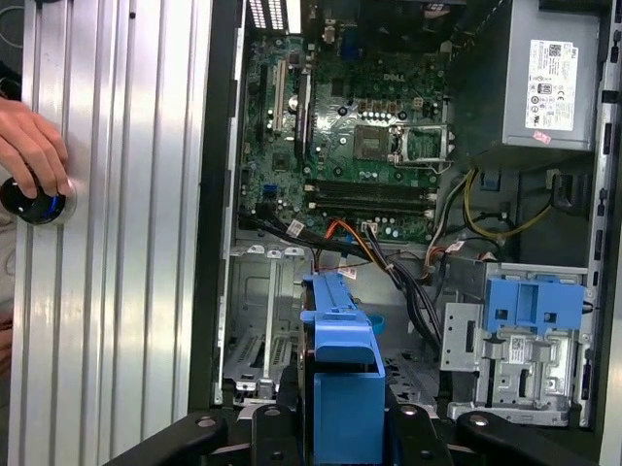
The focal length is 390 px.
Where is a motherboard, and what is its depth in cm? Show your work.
Location: (369, 146)
Opposite edges: (335, 216), (355, 27)
Size in the image = √((355 − 335)² + (216 − 27)²) = 190 px
Physical size ≈ 21.7 cm
Distance = focal length × physical size ÷ size in the image = 390 × 21.7 ÷ 190 = 44.5 cm
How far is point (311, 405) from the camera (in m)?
0.115
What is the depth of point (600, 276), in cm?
33.0
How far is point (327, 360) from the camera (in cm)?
11.3
